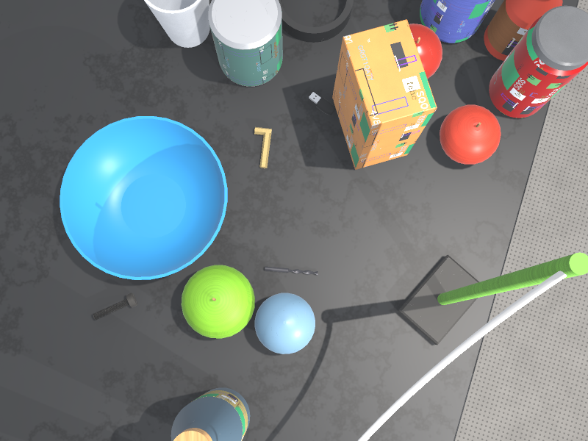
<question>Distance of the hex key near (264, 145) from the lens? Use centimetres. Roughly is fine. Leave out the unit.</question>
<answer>77</answer>
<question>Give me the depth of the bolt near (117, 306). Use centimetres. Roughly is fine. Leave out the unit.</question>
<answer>74</answer>
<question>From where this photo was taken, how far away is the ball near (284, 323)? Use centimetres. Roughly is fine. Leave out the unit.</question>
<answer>68</answer>
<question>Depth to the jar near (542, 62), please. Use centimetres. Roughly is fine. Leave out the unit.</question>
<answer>65</answer>
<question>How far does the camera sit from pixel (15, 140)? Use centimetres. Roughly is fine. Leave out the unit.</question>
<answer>78</answer>
